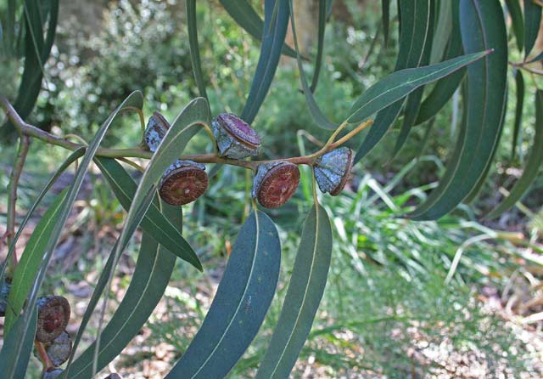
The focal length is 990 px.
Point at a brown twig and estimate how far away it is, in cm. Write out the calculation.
Position in the image: (13, 192)
Edges: (13, 268), (21, 134)
Size in pixels = √((21 - 13)² + (268 - 134)²) = 134 px
Actual size ≈ 6.7 cm
Distance from the camera = focal length × actual size / size in pixels = 990 × 6.7 / 134 = 49.5 cm
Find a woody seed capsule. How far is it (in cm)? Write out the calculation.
Position in the image: (333, 170)
Edges: (323, 191), (344, 147)
Size in pixels = √((344 - 323)² + (191 - 147)²) = 49 px
Actual size ≈ 2.2 cm
Distance from the camera = focal length × actual size / size in pixels = 990 × 2.2 / 49 = 44.4 cm
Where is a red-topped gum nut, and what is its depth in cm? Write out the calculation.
Position in the image: (183, 183)
Edges: (162, 198), (204, 166)
Size in pixels = √((204 - 162)² + (198 - 166)²) = 53 px
Actual size ≈ 2.4 cm
Distance from the camera = focal length × actual size / size in pixels = 990 × 2.4 / 53 = 44.8 cm
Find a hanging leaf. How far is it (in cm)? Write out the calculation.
Position in the image: (30, 262)
Edges: (5, 331), (66, 189)
Size in pixels = √((66 - 5)² + (331 - 189)²) = 155 px
Actual size ≈ 7.3 cm
Distance from the camera = focal length × actual size / size in pixels = 990 × 7.3 / 155 = 46.6 cm
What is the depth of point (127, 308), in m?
0.513
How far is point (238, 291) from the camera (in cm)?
46.8
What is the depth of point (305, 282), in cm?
49.1
